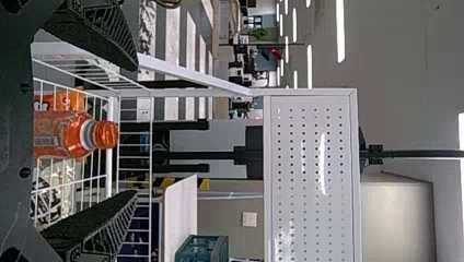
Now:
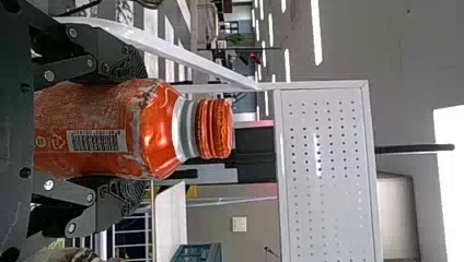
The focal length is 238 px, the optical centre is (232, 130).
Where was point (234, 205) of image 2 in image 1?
[245, 201]
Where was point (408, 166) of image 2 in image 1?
[429, 171]
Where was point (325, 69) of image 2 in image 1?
[347, 67]
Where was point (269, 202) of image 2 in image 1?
hidden
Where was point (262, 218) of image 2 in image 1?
hidden
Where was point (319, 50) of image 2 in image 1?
[341, 47]
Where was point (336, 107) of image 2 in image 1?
[323, 114]
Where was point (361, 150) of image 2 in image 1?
[346, 155]
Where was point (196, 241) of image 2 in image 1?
[206, 233]
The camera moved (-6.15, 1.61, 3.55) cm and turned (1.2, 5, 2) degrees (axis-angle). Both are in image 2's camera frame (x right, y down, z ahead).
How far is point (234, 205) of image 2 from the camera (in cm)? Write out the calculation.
Same point in image 1: (245, 201)
Lens distortion: small
Without the rotation = (245, 201) rotated by (-1.2, -5, -2) degrees = (227, 206)
Disparity in x = 227 - 234 = -7 px, too small to triangulate
Depth ≈ 205.6 cm
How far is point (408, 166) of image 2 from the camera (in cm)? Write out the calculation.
Same point in image 1: (429, 171)
Lens distortion: small
Without the rotation = (429, 171) rotated by (-1.2, -5, -2) degrees = (398, 167)
Disparity in x = 398 - 408 = -10 px
Pixels from centre = 398 - 232 = 166 px
Depth = (focal length · move right - pixels from centre · move ahead) / disparity = (238 · (-6.15) - 166 · 3.55) / (-10) = (-1463.7 - 589.3) / (-10) = -2053 / (-10) = 205.3 cm
